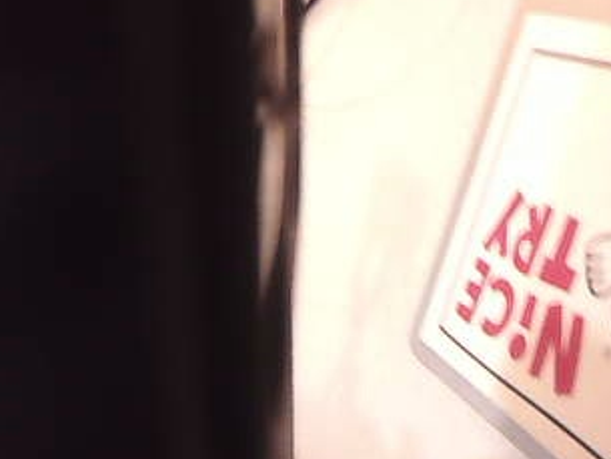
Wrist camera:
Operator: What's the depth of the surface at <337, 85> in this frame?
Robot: Close to 380 mm.
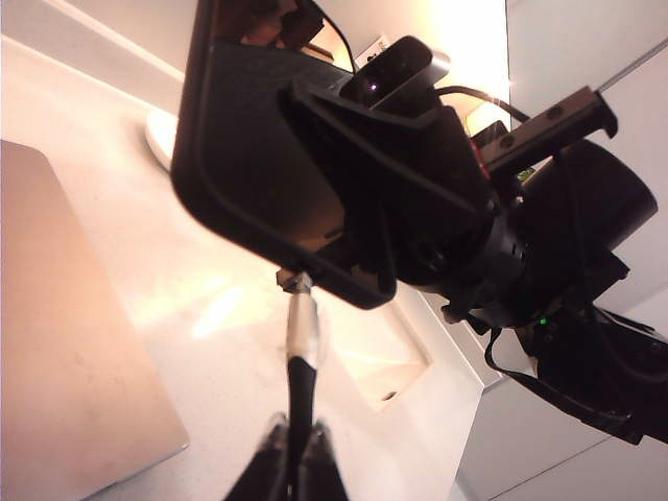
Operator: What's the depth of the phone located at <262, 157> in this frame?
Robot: Close to 135 mm.
